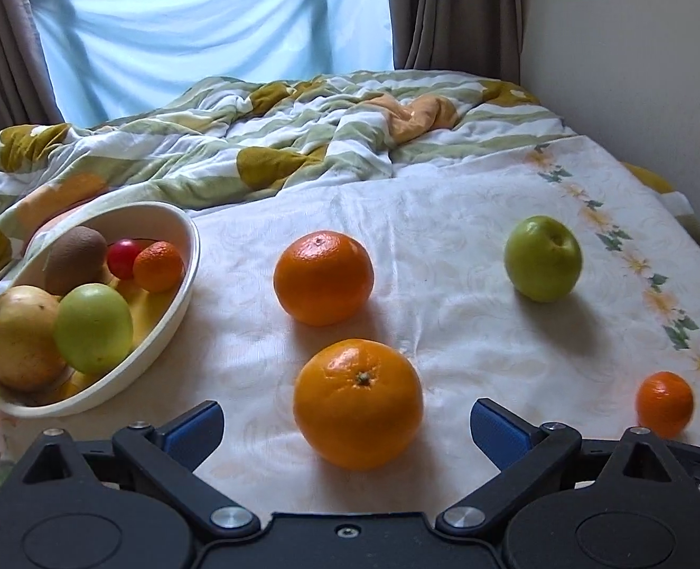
Please report the distance between the lens and the small mandarin at (664, 403). Use centimeters. Tell me briefly.
Estimated at 14.4 centimetres.
From the camera's point of view, which is nearer: the spot at (113, 412) or the rumpled striped quilt at (262, 124)? Tell me briefly.
The spot at (113, 412).
Compute the depth of the cream bowl at (173, 309) in camera coordinates. Use centimeters. Tell me briefly.
I'd estimate 19.8 centimetres.
How far away from the viewer does the green apple at (541, 257) sit? Use centimeters. Tell me briefly.
Close to 20.1 centimetres.
Please report the distance between the lens and the large orange at (358, 401). Use centimeters. Tell me briefly.
It's 14.4 centimetres away.
how far is it the large orange at (358, 401) to the cream bowl at (173, 309)
Use centimeters. Tell me briefly.
approx 11.7 centimetres
How much distance separates the camera from the spot at (75, 229)? Use centimeters. Tell me briefly.
I'd estimate 25.3 centimetres.
